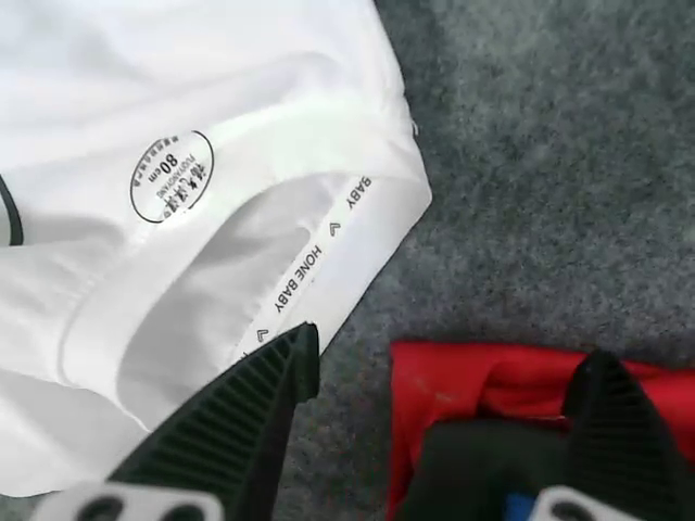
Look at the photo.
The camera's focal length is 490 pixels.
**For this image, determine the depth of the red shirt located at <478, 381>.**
about 0.175 m

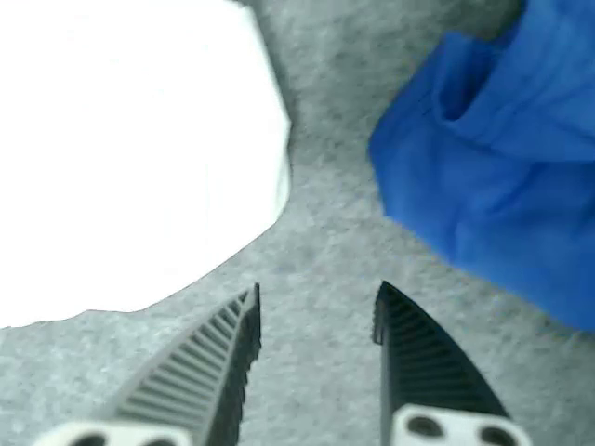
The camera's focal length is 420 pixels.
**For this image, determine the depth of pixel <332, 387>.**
about 0.227 m

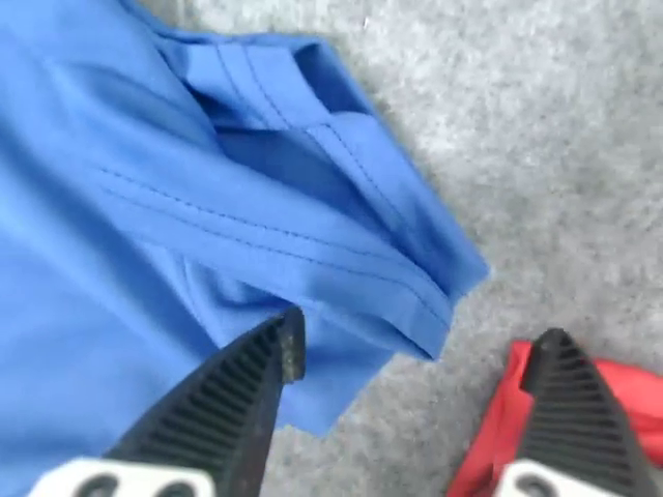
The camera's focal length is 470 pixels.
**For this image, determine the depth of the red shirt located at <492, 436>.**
about 0.178 m

